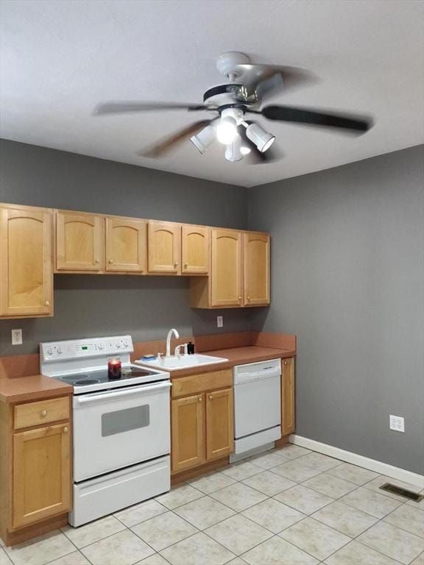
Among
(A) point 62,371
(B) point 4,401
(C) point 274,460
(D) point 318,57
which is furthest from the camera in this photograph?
(C) point 274,460

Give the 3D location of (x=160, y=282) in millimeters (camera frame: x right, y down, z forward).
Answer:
(-470, -3, 4145)

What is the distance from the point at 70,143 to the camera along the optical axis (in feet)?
11.0

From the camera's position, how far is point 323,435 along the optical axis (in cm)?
418

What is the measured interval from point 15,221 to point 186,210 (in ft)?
5.81

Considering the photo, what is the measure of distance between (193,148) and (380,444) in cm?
284

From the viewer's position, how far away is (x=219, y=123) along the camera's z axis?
2182mm

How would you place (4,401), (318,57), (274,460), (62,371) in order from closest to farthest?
(318,57), (4,401), (62,371), (274,460)

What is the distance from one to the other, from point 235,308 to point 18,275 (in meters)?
2.38

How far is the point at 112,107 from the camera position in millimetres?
2289

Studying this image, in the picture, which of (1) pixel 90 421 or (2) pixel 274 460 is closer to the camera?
(1) pixel 90 421

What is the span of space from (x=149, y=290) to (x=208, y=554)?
84.8 inches

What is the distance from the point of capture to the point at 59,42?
6.56 feet

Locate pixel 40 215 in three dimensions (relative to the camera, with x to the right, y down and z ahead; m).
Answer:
(-1.17, -0.46, 3.08)

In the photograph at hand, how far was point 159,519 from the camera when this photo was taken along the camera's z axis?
298 centimetres

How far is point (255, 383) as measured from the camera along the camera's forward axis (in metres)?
4.05

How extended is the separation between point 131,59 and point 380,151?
7.53 ft

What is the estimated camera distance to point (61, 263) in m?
3.19

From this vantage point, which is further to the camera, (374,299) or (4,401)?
(374,299)

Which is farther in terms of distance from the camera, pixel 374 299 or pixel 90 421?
pixel 374 299

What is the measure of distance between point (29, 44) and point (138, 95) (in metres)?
0.66

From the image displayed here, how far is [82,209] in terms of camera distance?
3641mm

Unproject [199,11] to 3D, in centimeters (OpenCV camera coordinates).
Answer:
(-5, -107, 177)
